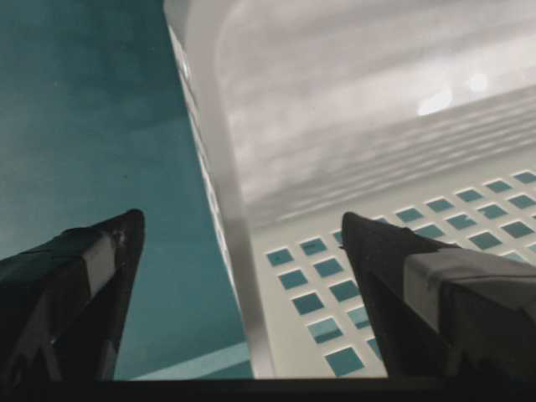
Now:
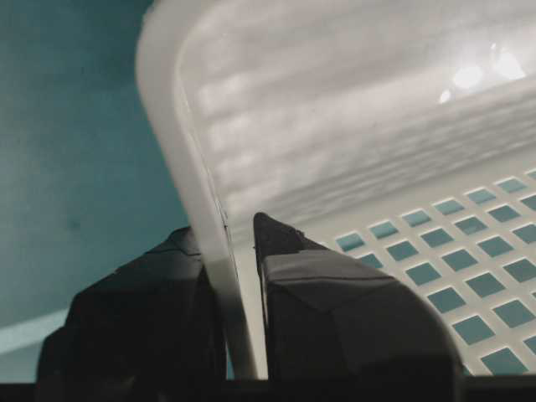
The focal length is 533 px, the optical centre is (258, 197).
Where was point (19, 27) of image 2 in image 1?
[101, 148]
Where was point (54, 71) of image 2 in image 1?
[127, 185]
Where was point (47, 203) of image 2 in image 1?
hidden
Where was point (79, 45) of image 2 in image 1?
[151, 163]
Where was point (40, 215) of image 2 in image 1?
hidden
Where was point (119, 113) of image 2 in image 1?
[181, 219]
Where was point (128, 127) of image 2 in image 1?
[188, 231]
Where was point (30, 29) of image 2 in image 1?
[110, 150]
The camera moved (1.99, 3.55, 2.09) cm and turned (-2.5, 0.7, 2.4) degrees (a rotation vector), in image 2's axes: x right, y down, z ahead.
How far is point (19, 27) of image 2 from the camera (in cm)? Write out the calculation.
In image 1: (101, 148)
Lens distortion: small
With the camera's turn undone = (101, 148) rotated by (2.5, -0.7, -2.4) degrees = (91, 131)
Shift in y = 131 - 27 = 104 px
Pixels from centre = 131 - 197 = -66 px
Depth = (focal length * move down - pixels from centre * move ahead) / shift = (533 * 3.55 - (-66) * 2.09) / 104 = (1892.15 - (-137.94)) / 104 = 2030.09 / 104 = 19.5 cm
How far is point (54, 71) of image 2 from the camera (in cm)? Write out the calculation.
In image 1: (127, 185)
Lens distortion: small
With the camera's turn undone = (127, 185) rotated by (2.5, -0.7, -2.4) degrees = (119, 167)
Shift in y = 167 - 71 = 96 px
Pixels from centre = 167 - 197 = -30 px
Depth = (focal length * move down - pixels from centre * move ahead) / shift = (533 * 3.55 - (-30) * 2.09) / 96 = (1892.15 - (-62.7)) / 96 = 1954.85 / 96 = 20.4 cm
